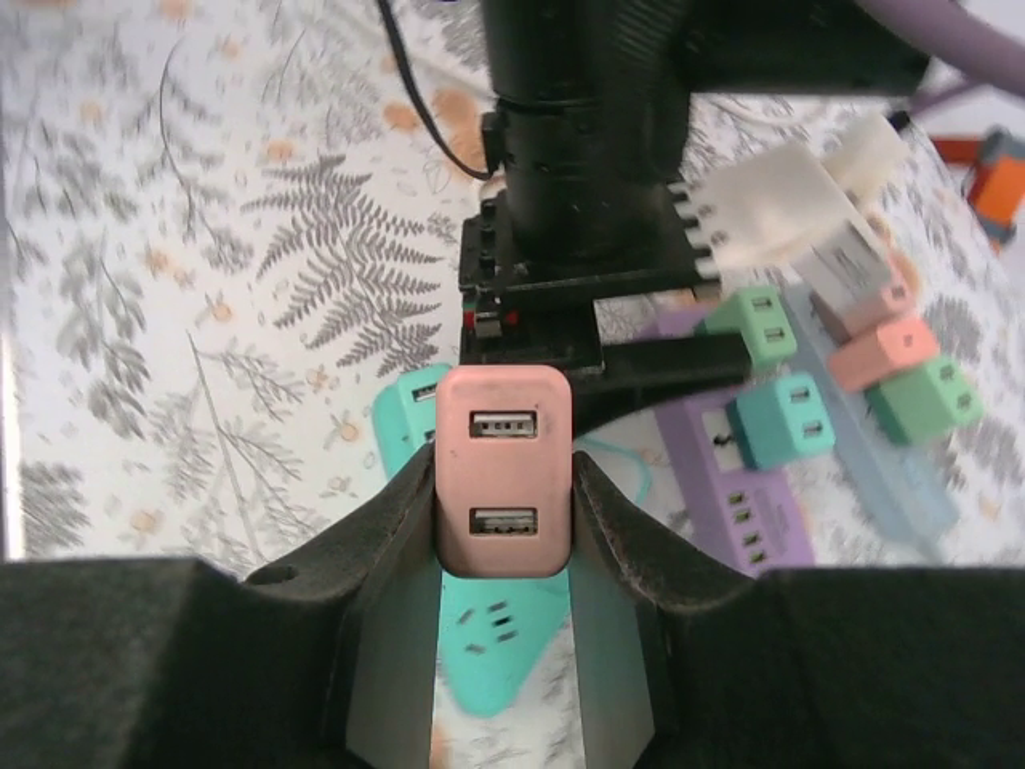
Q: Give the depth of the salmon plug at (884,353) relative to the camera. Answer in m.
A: 0.355 m.
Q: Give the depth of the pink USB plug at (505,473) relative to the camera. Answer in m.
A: 0.115 m.
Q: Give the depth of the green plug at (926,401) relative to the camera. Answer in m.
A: 0.358 m.
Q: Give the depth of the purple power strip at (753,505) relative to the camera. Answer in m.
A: 0.336 m.
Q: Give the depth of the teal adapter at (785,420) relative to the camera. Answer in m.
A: 0.307 m.
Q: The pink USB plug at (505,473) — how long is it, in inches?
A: 1.5 in.
